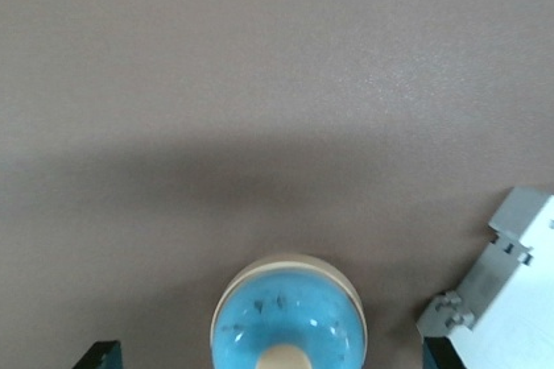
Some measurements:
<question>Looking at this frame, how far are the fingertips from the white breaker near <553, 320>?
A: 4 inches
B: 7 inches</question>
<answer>A</answer>
